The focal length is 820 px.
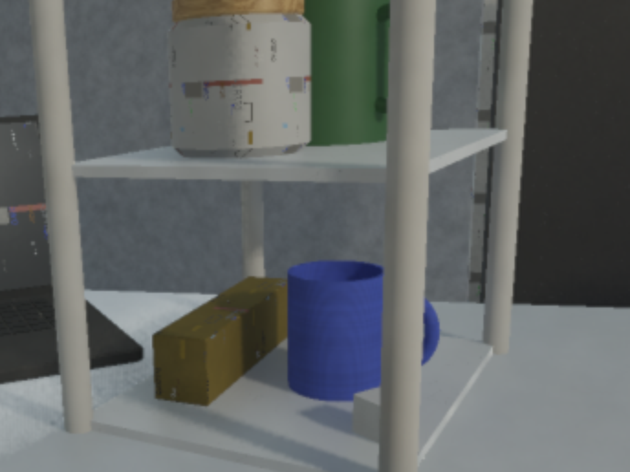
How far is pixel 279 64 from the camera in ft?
1.626

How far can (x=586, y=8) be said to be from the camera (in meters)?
1.202

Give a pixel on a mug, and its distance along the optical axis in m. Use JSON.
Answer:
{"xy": [339, 328], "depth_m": 0.558}

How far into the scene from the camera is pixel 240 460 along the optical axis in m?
0.484

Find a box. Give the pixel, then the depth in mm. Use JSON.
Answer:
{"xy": [220, 341], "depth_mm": 568}

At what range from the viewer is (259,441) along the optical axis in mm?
500

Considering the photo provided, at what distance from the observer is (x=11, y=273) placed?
82.7 centimetres

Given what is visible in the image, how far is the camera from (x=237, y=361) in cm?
59.9

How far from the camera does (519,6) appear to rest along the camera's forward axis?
646 millimetres

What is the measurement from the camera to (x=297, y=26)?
503 millimetres
